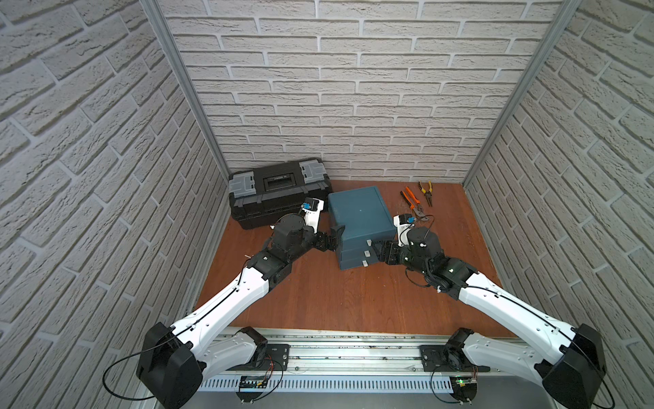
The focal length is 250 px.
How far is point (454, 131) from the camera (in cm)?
105.1
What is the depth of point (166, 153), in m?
0.791
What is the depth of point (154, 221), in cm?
74.8
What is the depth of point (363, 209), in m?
0.844
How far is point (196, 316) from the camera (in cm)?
44.3
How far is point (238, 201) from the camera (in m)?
0.926
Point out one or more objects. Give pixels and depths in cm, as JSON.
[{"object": "teal bottom drawer", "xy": [363, 261], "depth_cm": 92.3}, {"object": "yellow handled pliers", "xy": [427, 193], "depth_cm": 118.8}, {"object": "orange handled pliers", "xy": [419, 211], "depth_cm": 111.7}, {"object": "black plastic toolbox", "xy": [264, 197], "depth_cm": 94.2}]
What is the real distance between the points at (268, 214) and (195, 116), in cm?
47.4
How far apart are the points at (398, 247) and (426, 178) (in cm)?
67.9
